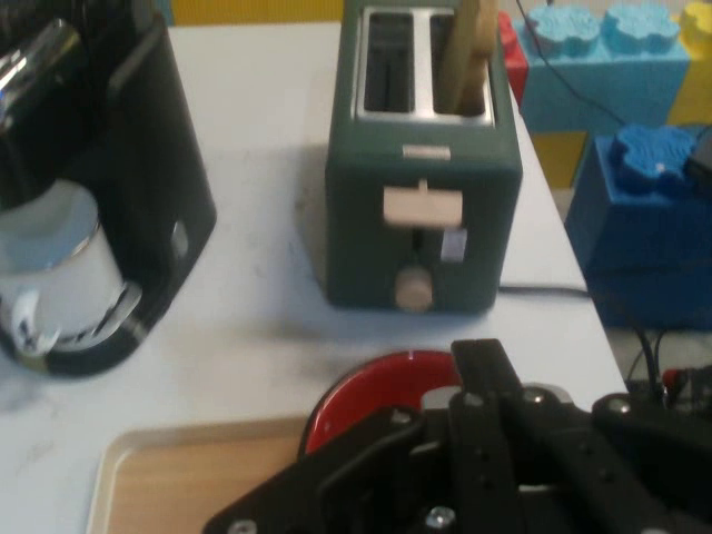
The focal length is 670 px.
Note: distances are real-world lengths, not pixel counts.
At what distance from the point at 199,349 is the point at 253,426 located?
8.2cm

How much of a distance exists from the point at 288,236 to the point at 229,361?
0.14 m

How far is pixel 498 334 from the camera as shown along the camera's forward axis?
1.797 feet

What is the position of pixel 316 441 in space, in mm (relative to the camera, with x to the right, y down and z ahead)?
(-27, 116, 444)

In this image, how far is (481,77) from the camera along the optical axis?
18.09 inches

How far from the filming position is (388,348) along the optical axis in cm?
53.6

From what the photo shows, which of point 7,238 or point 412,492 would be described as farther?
point 7,238

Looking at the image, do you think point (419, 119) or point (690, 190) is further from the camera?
point (690, 190)

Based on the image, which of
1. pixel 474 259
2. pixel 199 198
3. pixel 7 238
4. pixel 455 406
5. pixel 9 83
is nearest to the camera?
pixel 455 406

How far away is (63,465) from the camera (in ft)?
1.54

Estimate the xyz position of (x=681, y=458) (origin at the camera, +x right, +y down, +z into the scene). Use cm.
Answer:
(6.0, 3.5, 12.5)

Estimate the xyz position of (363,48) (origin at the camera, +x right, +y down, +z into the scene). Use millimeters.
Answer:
(5, -164, 508)

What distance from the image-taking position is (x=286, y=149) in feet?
2.24

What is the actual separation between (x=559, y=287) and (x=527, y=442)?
1.560ft

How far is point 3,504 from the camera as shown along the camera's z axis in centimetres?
45.1

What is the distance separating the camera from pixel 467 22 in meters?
0.47

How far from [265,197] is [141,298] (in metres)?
0.16

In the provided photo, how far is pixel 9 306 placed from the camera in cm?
46.5

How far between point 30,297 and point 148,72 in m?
0.17

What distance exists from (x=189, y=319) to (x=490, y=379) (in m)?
0.43

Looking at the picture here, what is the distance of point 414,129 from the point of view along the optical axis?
44.0cm

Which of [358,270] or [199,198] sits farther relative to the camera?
[199,198]

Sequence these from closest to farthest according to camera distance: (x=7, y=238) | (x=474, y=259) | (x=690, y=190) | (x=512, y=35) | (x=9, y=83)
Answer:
(x=9, y=83), (x=7, y=238), (x=474, y=259), (x=690, y=190), (x=512, y=35)
